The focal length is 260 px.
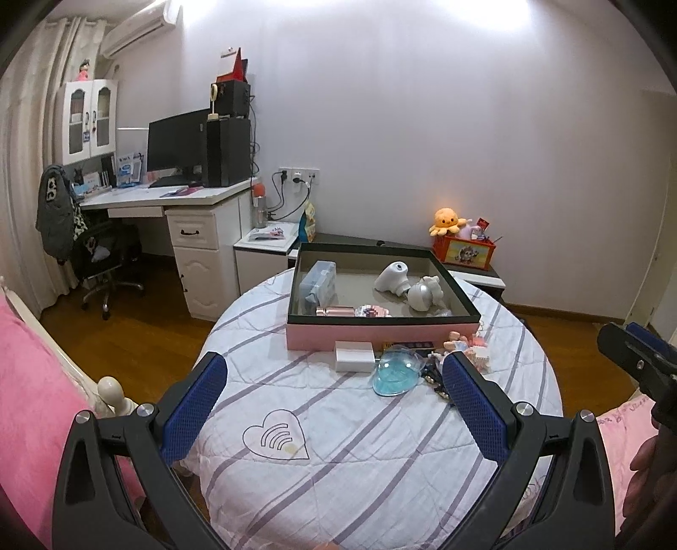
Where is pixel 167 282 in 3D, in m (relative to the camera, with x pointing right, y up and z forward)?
(-1.236, -0.029, 1.680)

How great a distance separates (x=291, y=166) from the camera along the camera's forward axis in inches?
56.01

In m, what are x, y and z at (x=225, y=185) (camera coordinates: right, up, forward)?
(-0.547, 0.479, 1.199)

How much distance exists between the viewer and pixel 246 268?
1350mm

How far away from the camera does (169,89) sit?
3.940 feet

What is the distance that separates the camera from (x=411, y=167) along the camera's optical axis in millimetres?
1326

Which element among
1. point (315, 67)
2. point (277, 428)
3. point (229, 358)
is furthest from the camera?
point (315, 67)

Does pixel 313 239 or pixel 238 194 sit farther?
pixel 313 239

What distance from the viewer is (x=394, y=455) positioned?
0.703ft

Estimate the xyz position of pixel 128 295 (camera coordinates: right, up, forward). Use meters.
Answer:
(-1.491, -0.127, 1.480)

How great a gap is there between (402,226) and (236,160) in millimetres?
1020

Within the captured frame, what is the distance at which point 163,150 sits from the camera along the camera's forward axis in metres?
1.277

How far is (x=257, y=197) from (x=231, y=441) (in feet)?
4.541

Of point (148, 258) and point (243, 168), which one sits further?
point (148, 258)

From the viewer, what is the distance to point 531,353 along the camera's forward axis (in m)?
0.337

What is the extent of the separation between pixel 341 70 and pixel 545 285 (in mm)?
2028

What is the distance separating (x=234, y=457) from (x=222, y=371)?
17.6 centimetres

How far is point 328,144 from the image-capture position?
1.330 meters

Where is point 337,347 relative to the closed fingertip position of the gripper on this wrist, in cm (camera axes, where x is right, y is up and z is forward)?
(0.7, -5.3, 19.8)

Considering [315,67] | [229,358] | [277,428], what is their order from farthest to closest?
[315,67], [229,358], [277,428]

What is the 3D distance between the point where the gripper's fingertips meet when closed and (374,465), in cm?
17.1

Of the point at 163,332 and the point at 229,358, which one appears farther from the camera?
the point at 163,332

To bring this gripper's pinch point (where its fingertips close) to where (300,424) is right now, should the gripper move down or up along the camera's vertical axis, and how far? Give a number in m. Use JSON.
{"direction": "down", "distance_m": 0.119}

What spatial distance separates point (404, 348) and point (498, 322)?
239mm

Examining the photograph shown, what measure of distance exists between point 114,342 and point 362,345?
1.551 meters

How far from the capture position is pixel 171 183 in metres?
1.320

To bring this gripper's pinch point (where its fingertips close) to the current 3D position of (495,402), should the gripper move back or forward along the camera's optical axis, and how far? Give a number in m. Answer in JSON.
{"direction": "back", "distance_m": 0.064}
